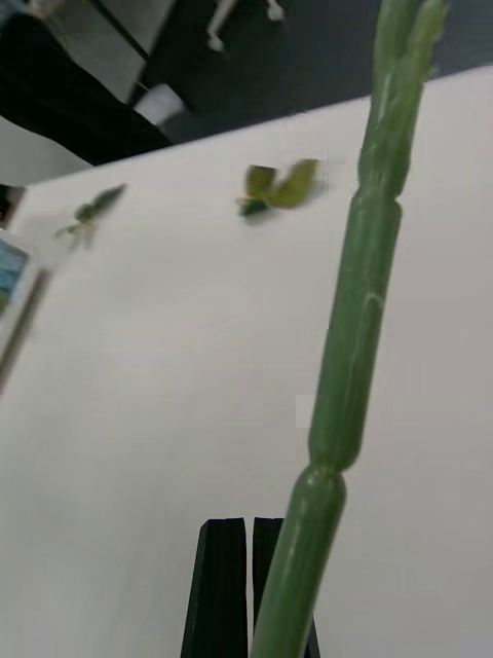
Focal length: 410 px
What is the distance between the camera and the point at (17, 231)?
36.0 inches.
Please determine whether the point at (431, 572) is closer to the camera than the point at (463, 290). True or false?
True.
I'd like the distance from the camera to the point at (183, 504).
14.9 inches.
Measure how far the point at (19, 589) and the point at (435, 107) are from each other.
27.2 inches.
Give the depth of the point at (19, 589) relative to the camera.
19.0 inches.
